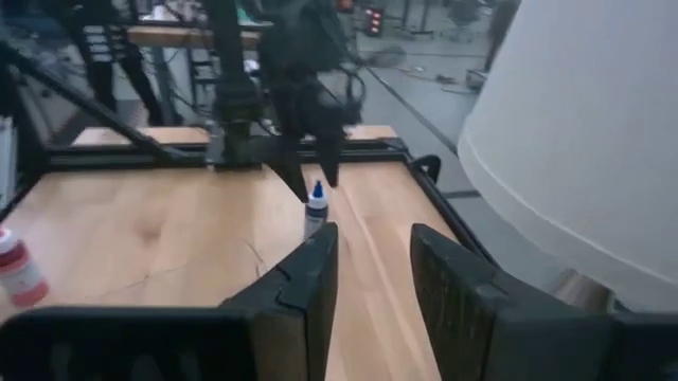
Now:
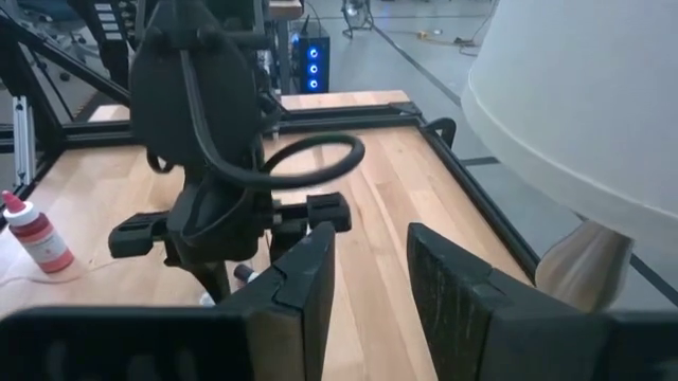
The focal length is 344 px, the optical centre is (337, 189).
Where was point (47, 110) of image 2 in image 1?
[32, 132]
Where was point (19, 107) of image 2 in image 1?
[3, 127]
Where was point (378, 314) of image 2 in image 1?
[367, 353]
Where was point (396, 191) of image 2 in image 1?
[384, 225]
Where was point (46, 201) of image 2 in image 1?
[23, 227]
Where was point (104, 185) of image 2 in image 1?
[86, 211]
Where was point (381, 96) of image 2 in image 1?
[370, 131]
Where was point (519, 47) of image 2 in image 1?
[515, 109]
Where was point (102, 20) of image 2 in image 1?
[90, 42]
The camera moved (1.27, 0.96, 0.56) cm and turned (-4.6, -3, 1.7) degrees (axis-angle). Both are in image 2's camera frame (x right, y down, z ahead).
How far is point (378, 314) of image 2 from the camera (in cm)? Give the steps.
In image 1: (367, 353)
Lens distortion: small
With the camera's turn undone = (367, 353) rotated by (4.6, 3, -1.7) degrees = (388, 320)
Parallax in x = 388 - 378 = 10 px
Pixels from centre = 388 - 337 = 51 px
Depth = (focal length * move right - pixels from centre * move ahead) / parallax = (344 * 1.27 - 51 * 0.56) / 10 = (436.88 - 28.56) / 10 = 408.32 / 10 = 40.8 cm
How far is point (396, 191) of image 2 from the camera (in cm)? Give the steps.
In image 1: (384, 225)
Lens distortion: small
With the camera's turn undone = (384, 225) rotated by (4.6, 3, -1.7) degrees = (403, 196)
Parallax in x = 403 - 396 = 7 px, too small to triangulate
Estimated depth: about 59.6 cm
